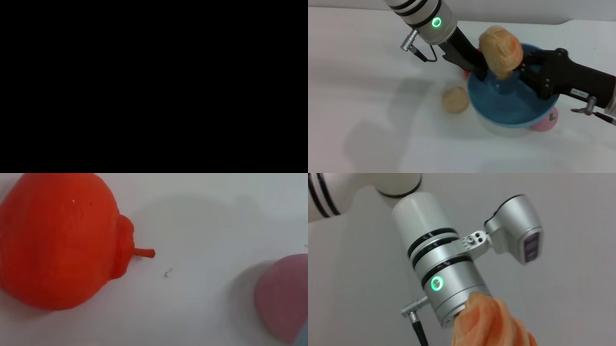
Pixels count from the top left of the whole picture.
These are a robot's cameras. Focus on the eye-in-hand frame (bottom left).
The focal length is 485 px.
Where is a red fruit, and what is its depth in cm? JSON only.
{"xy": [54, 235], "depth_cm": 24.8}
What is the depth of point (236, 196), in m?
0.366
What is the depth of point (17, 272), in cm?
25.4
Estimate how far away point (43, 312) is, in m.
0.290
